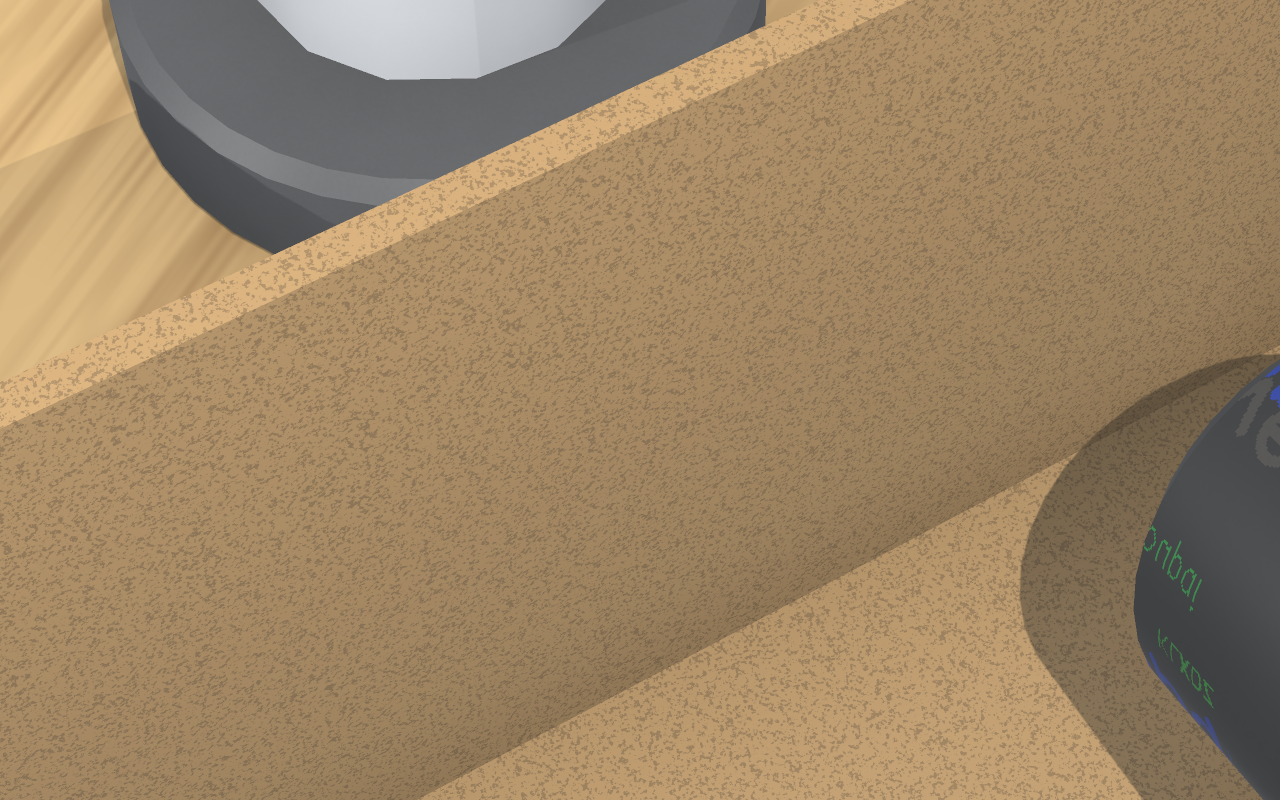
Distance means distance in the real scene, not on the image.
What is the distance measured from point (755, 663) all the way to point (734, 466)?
0.061m

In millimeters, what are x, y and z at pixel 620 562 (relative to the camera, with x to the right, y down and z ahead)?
(-3, 29, 548)

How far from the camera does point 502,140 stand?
621mm

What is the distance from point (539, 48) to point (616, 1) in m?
0.021

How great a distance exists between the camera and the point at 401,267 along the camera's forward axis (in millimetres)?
445

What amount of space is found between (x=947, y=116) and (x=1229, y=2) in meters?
0.057

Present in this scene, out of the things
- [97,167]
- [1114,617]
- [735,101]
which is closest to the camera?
[735,101]

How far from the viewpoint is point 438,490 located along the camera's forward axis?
497mm

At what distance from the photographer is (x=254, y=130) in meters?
0.623

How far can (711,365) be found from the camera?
51.3 centimetres

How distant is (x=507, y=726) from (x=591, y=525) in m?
0.058

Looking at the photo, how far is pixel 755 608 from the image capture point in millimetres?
592

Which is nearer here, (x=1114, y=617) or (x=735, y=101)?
(x=735, y=101)

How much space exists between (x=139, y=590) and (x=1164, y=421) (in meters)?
0.235

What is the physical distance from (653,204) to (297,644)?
10.0 cm

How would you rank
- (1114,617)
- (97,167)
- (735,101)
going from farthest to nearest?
(97,167) → (1114,617) → (735,101)

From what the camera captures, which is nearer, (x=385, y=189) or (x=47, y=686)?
(x=47, y=686)

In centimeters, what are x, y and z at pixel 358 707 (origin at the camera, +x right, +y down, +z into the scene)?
(-4.9, 5.3, 53.7)

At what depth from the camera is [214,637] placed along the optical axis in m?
0.494

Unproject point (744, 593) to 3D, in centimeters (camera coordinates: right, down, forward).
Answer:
(2.0, 3.6, 58.4)

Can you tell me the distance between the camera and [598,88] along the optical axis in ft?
2.061

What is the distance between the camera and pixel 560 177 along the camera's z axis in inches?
17.68
